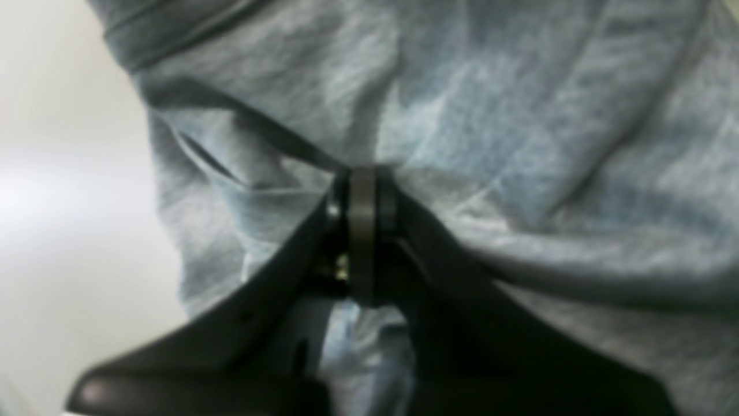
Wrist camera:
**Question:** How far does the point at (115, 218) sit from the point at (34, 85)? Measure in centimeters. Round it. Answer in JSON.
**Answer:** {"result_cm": 8}

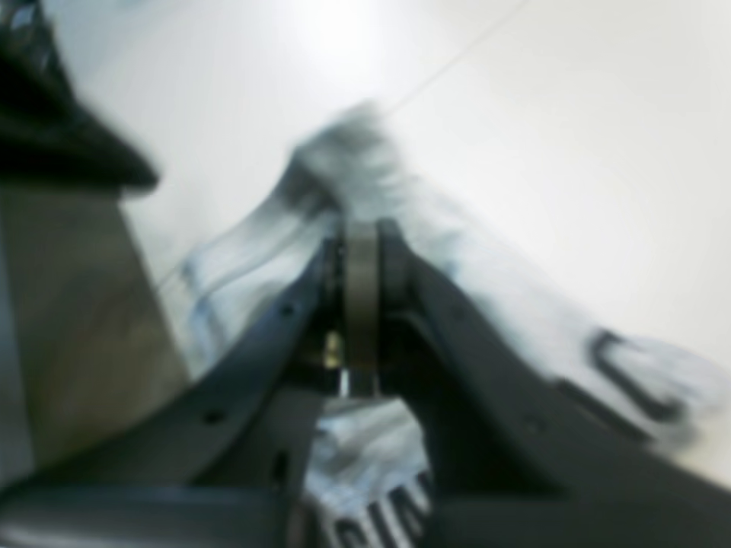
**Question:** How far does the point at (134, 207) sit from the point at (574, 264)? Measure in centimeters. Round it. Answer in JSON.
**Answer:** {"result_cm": 34}

